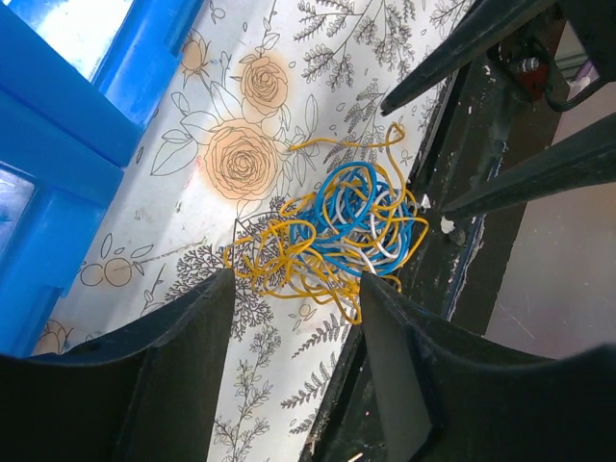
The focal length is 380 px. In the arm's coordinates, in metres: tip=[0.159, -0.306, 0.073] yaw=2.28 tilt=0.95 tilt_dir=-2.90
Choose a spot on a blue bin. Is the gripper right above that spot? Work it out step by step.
Blue bin: pixel (75, 115)
Going straight down, the gripper lands at: (242, 263)
Error right in the image ≈ -0.075 m
Error up in the image ≈ 0.050 m
Image right, in the arm's axes = (cos(yaw), sin(yaw)) = (cos(2.28), sin(2.28)) = (-0.651, 0.759)
Image up, in the arm's axes = (-sin(yaw), cos(yaw)) = (-0.759, -0.651)
Move = error right × image right + error up × image up = -0.075 × (-0.651, 0.759) + 0.050 × (-0.759, -0.651) = (0.011, -0.089) m
Target = tip + move = (0.159, -0.306) + (0.011, -0.089) = (0.170, -0.395) m
Distance to move = √(0.011² + (-0.089)²) = 0.090 m
Lined up (within 0.02 m)? 0.090 ≥ 0.02, so no
